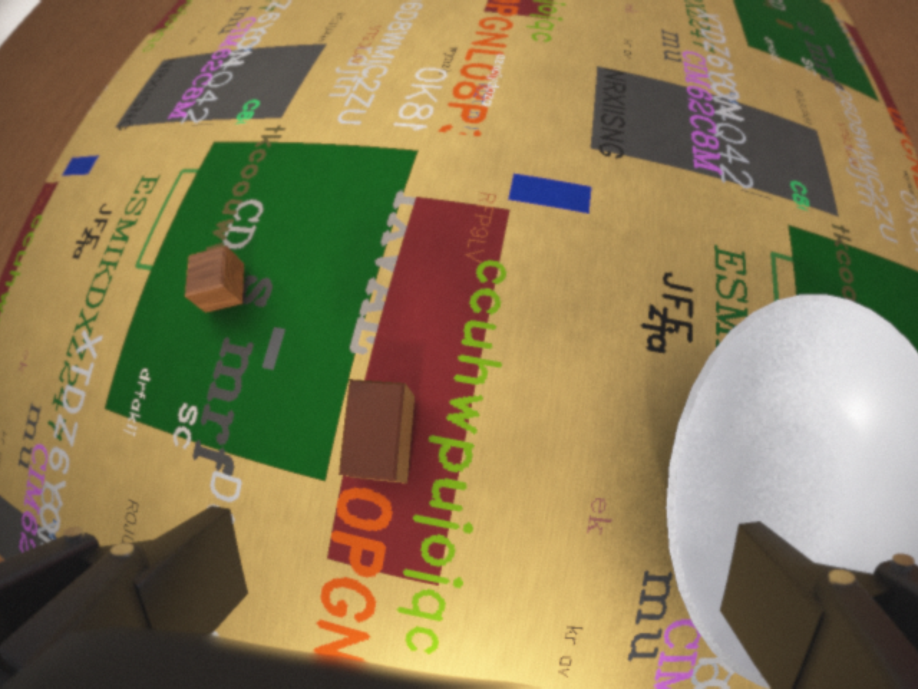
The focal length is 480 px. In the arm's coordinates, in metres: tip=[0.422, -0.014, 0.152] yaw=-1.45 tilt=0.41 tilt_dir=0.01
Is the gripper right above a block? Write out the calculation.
Block: at (377, 431)
Where the gripper would land: (482, 537)
Error right in the picture ~ -0.040 m
Error up in the picture ~ 0.040 m
Picture right, in the arm's axes = (cos(yaw), sin(yaw)) = (cos(-1.45), sin(-1.45)) = (0.121, -0.993)
Picture up, in the arm's axes = (-sin(yaw), cos(yaw)) = (0.993, 0.121)
Move = error right * picture right + error up * picture up = -0.040 * (0.121, -0.993) + 0.040 * (0.993, 0.121) = (0.035, 0.045) m
New position = tip + move = (0.422, -0.014) + (0.035, 0.045) = (0.457, 0.031) m
Distance to move = sqrt(0.035**2 + 0.045**2) = 0.057 m
Lined up (within 0.02 m)? 0.057 >= 0.02, so no
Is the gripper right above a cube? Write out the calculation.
Cube: at (214, 279)
Where the gripper would land: (482, 537)
Error right in the picture ~ -0.131 m
Error up in the picture ~ 0.107 m
Picture right, in the arm's axes = (cos(yaw), sin(yaw)) = (cos(-1.45), sin(-1.45)) = (0.121, -0.993)
Picture up, in the arm's axes = (-sin(yaw), cos(yaw)) = (0.993, 0.121)
Move = error right * picture right + error up * picture up = -0.131 * (0.121, -0.993) + 0.107 * (0.993, 0.121) = (0.090, 0.143) m
New position = tip + move = (0.422, -0.014) + (0.090, 0.143) = (0.512, 0.129) m
Distance to move = sqrt(0.090**2 + 0.143**2) = 0.169 m
Lined up (within 0.02 m)? 0.169 >= 0.02, so no
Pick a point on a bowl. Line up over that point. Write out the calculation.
Bowl: at (809, 454)
Where the gripper would land: (482, 537)
Error right in the picture ~ 0.158 m
Error up in the picture ~ 0.031 m
Picture right, in the arm's axes = (cos(yaw), sin(yaw)) = (cos(-1.45), sin(-1.45)) = (0.121, -0.993)
Picture up, in the arm's axes = (-sin(yaw), cos(yaw)) = (0.993, 0.121)
Move = error right * picture right + error up * picture up = 0.158 * (0.121, -0.993) + 0.031 * (0.993, 0.121) = (0.050, -0.153) m
New position = tip + move = (0.422, -0.014) + (0.050, -0.153) = (0.472, -0.167) m
Distance to move = sqrt(0.050**2 + (-0.153)**2) = 0.161 m
Lined up before moving (within 0.02 m)? 0.161 >= 0.02, so no
